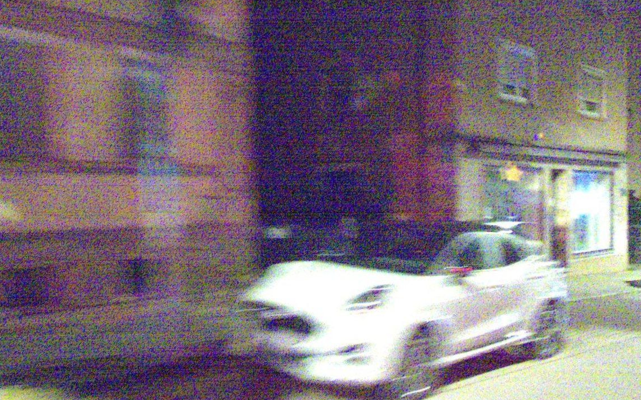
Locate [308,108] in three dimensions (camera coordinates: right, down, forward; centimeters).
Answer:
(-39, -251, 1622)

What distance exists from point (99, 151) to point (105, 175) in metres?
0.30

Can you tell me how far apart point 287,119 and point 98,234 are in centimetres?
1050

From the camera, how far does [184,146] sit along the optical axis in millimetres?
7993

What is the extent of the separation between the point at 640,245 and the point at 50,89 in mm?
22531

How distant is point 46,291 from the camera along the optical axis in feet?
22.0

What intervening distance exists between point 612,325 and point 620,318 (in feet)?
3.02

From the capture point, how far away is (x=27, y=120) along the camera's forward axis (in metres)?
6.52

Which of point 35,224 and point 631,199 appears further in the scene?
point 631,199

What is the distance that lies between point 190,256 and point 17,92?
3.10 m

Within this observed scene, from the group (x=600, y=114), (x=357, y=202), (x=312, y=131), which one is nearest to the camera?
(x=357, y=202)

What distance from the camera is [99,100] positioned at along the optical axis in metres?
7.08

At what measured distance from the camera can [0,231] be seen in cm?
619

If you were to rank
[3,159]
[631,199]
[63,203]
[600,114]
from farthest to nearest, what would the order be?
[631,199] > [600,114] > [63,203] > [3,159]

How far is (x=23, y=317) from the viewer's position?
20.6 ft

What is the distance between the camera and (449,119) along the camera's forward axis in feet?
42.7

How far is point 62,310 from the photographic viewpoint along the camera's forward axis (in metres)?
6.70

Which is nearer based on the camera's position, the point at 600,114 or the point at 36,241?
the point at 36,241

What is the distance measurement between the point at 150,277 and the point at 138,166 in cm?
156

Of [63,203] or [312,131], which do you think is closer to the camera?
[63,203]

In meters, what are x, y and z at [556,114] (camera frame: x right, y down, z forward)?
(6.15, -2.15, 15.95)

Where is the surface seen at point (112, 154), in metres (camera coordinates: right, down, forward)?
(-2.78, -0.60, 7.18)

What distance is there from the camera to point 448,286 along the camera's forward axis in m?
5.31
